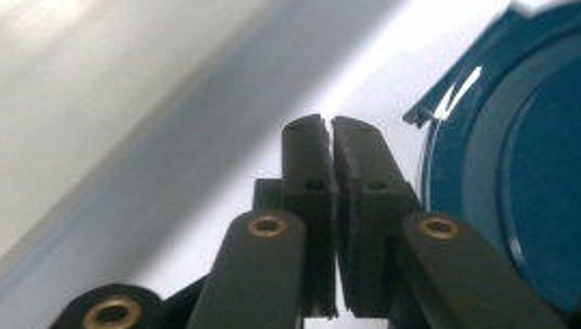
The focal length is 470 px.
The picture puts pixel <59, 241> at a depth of 200 mm.
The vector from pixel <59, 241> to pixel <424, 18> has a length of 200 mm.
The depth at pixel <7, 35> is 230 mm.
